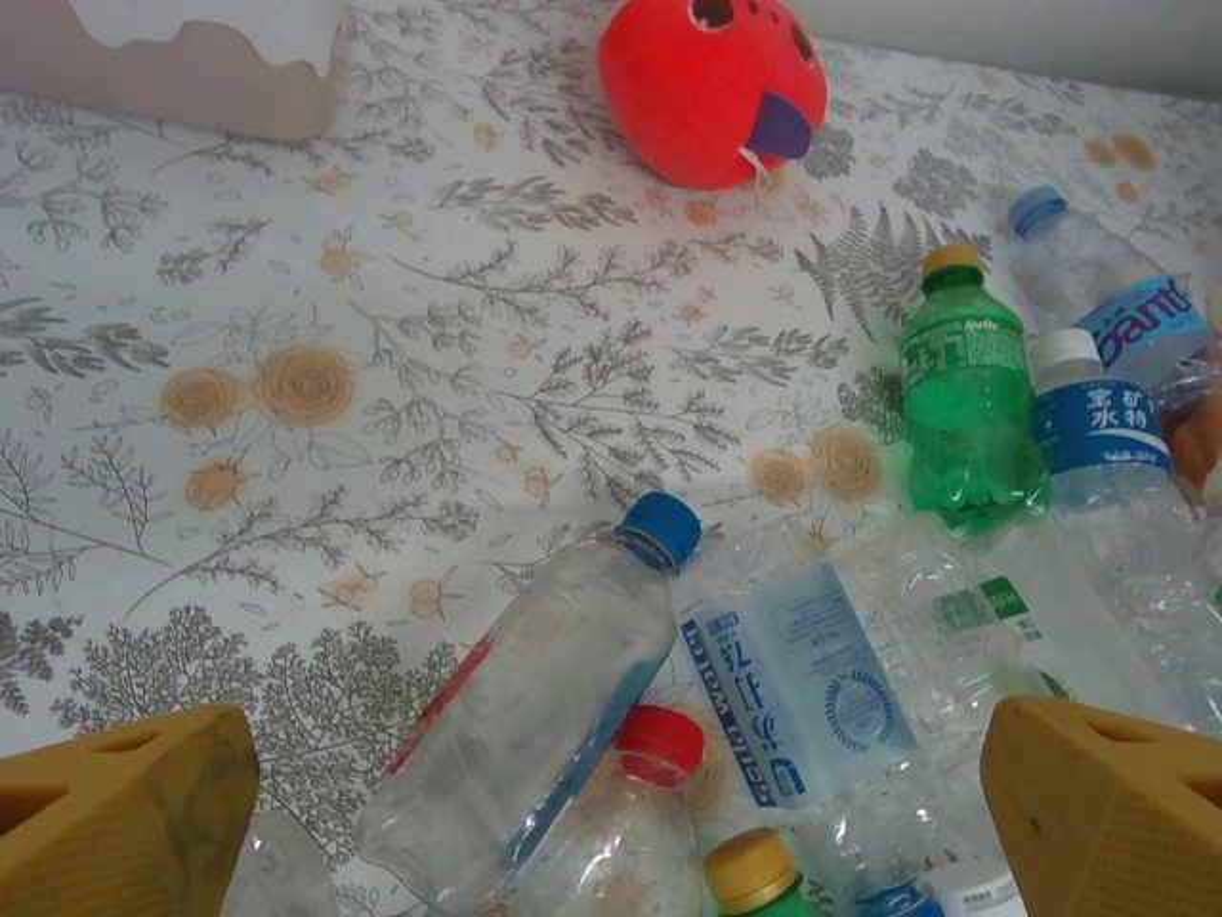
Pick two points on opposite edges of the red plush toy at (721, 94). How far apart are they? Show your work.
Actual span ≈ 11.4 cm
Opposite edges: (608, 94), (825, 94)
Span in the image = 825 − 608 = 217 px
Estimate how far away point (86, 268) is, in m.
0.314
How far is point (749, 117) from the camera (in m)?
0.361
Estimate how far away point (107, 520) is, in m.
0.278
